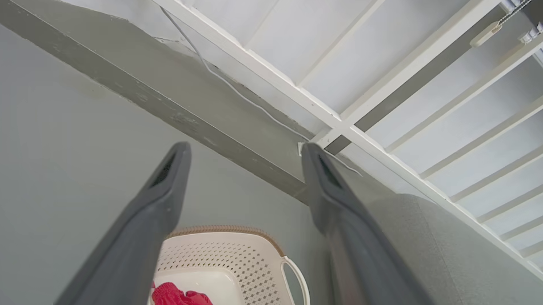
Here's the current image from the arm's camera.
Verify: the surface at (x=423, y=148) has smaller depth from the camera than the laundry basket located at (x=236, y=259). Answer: no
